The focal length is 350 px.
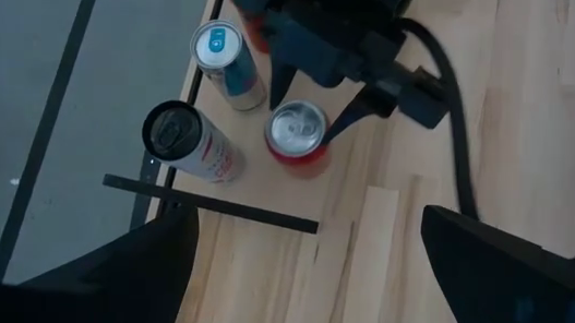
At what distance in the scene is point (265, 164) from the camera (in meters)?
0.447

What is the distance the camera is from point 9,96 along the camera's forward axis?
154.7 cm

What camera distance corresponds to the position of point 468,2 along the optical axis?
0.505 metres

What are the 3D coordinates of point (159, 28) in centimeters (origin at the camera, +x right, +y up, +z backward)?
(-55.4, 57.5, -152.8)

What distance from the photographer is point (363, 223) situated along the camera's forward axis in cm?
46.2

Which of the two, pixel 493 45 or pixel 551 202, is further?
pixel 493 45

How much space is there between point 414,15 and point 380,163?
0.739ft

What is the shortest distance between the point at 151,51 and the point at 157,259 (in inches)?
63.54

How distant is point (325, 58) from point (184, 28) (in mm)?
1455

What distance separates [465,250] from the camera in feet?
0.285

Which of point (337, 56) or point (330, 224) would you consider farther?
point (330, 224)

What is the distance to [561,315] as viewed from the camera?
6.2cm

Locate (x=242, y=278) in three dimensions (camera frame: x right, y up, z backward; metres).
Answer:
(-0.059, -0.155, -0.466)

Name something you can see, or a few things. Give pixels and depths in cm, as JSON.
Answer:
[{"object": "dark-topped can", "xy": [179, 136], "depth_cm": 30.2}, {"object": "blue-topped can", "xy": [218, 47], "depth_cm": 33.8}]

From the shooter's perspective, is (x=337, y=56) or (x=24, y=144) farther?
(x=24, y=144)

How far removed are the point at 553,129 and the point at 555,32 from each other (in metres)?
0.140

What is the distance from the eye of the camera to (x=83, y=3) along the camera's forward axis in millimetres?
1606

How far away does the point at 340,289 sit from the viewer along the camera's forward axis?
1.472ft
